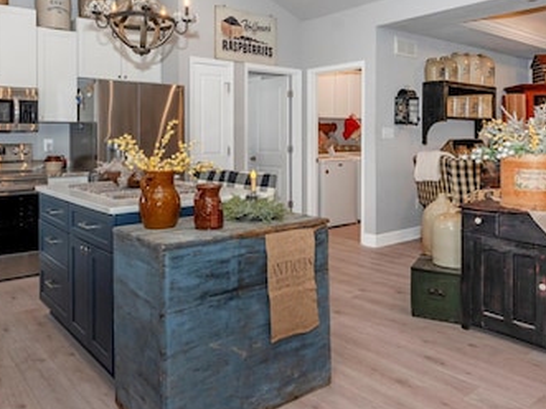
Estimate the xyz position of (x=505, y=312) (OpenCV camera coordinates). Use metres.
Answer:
(1.41, 0.64, 3.14)

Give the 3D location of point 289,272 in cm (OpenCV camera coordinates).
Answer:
(7, 30, 227)

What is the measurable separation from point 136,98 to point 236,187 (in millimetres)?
2149

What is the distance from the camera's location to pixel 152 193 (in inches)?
84.4

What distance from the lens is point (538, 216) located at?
286 centimetres

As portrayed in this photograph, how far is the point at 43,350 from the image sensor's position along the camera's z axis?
309 cm

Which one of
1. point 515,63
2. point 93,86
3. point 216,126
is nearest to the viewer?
point 93,86

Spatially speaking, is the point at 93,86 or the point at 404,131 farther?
the point at 404,131

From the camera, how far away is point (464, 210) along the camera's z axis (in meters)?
3.24

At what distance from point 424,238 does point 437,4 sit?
2347 mm

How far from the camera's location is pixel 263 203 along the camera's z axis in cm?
235

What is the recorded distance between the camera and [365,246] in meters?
5.78

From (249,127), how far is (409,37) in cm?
236

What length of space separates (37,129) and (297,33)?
338 centimetres

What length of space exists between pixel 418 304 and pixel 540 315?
812 mm

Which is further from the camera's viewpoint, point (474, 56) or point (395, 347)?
point (474, 56)

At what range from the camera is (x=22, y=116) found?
4.43 metres

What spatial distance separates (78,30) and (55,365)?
3.27m

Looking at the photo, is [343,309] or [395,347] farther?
[343,309]

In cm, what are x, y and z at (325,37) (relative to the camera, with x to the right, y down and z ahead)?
(65, -208, 596)

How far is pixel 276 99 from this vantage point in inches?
253

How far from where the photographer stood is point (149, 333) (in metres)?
2.05

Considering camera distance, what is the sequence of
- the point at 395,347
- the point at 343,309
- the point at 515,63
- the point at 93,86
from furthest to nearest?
the point at 515,63
the point at 93,86
the point at 343,309
the point at 395,347
